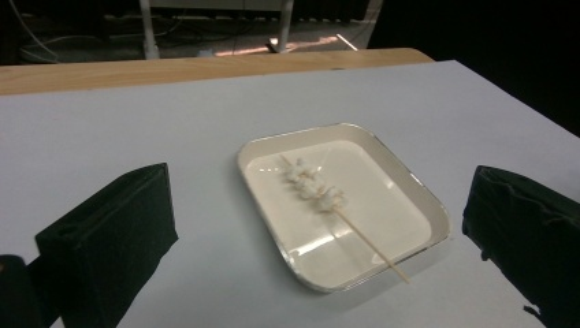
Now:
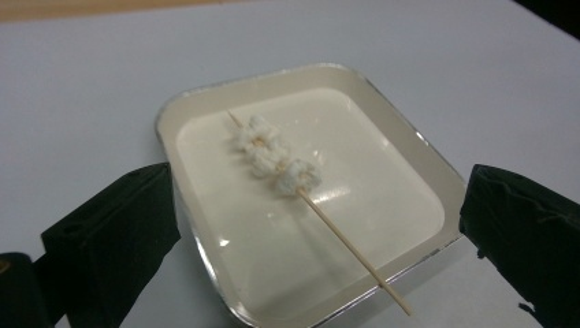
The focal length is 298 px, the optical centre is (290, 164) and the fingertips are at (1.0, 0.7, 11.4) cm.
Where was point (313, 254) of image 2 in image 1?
[343, 250]
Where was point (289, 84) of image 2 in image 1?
[321, 136]
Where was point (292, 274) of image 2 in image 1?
[330, 261]
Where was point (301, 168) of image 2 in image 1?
[335, 192]
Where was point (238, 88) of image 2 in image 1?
[288, 138]
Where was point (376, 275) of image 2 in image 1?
[387, 260]
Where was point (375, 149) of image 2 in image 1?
[381, 183]
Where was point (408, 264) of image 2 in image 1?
[407, 255]
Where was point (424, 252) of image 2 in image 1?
[418, 249]
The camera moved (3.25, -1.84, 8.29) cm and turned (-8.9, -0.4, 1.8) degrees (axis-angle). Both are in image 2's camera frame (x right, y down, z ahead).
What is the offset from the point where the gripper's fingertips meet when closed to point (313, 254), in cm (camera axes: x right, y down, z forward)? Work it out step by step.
Match in image 1: (343, 250)
Lens distortion: small
Without the rotation = (343, 250) rotated by (8.9, 0.4, -1.8) degrees = (345, 200)
Disparity in y = 200 − 254 = -54 px
Pixels from centre = 200 − 164 = 36 px
Depth = (focal length × move down − pixels from centre × move ahead) / disparity = (298 × (-1.84) − 36 × 8.29) / (-54) = (-548.32 − 298.44) / (-54) = -846.76 / (-54) = 15.7 cm
Right of the camera = (x − centre x) × depth / focal length = (313 − 290) × 15.7 / 298 = 1.2 cm
Down from the camera = (y − centre y) × depth / focal length = (254 − 164) × 15.7 / 298 = 4.7 cm
Offset = (right, down, depth) − fingertips = (1.2, 4.7, 15.7) − (1.0, 0.7, 11.4) = (0.2, 4.0, 4.3) cm
Between the fingers? no
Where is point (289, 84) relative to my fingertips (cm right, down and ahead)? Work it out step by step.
Match in image 1: (321, 136)
Lens distortion: small
Without the rotation = (321, 136) rotated by (8.9, 0.4, -1.8) degrees = (322, 87)
Disparity in x = 322 − 289 = 33 px
Pixels from centre = 322 − 290 = 32 px
Depth = (focal length × move right − pixels from centre × move ahead) / disparity = (298 × 3.25 − 32 × 8.29) / 33 = (968.5 − 265.28) / 33 = 703.22 / 33 = 21.3 cm
Right of the camera = (x − centre x) × depth / focal length = (289 − 290) × 21.3 / 298 = -0.1 cm
Down from the camera = (y − centre y) × depth / focal length = (84 − 164) × 21.3 / 298 = -5.7 cm
Offset = (right, down, depth) − fingertips = (-0.1, -5.7, 21.3) − (1.0, 0.7, 11.4) = (-1.1, -6.4, 9.9) cm
Between the fingers? no
